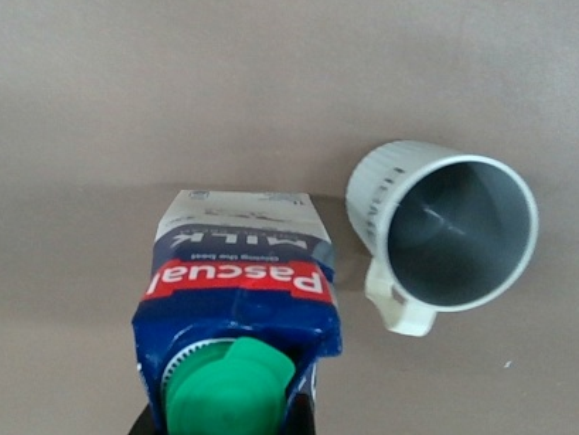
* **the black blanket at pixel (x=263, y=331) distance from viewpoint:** not in the image
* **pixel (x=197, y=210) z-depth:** 0.252 m
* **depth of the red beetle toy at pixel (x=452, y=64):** not found
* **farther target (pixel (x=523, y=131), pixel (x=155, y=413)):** pixel (x=523, y=131)
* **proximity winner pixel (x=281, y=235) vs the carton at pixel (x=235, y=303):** the carton at pixel (x=235, y=303)
